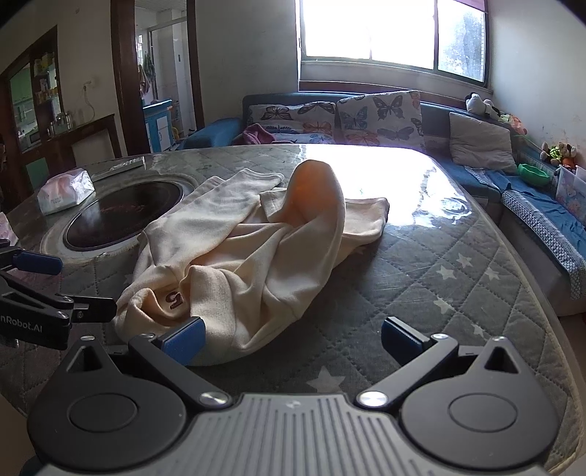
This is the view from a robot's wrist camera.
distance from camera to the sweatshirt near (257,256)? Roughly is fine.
223 mm

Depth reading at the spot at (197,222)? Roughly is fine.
305 mm

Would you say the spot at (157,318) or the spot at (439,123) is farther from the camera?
the spot at (439,123)

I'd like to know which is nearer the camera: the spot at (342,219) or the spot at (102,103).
the spot at (342,219)

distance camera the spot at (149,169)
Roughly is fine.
560 mm

